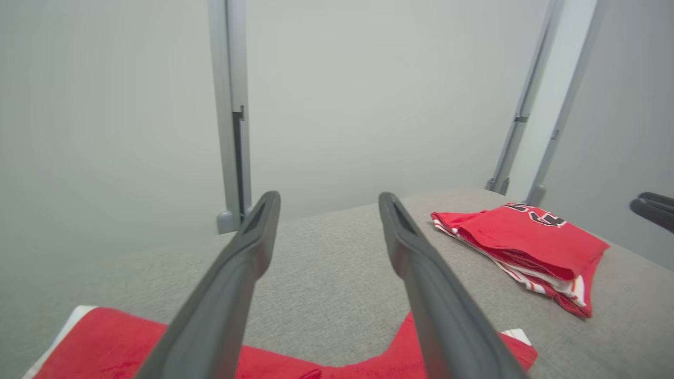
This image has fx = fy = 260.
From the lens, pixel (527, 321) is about 25 cm away.
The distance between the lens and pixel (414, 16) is 67 cm.
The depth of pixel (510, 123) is 104 cm.
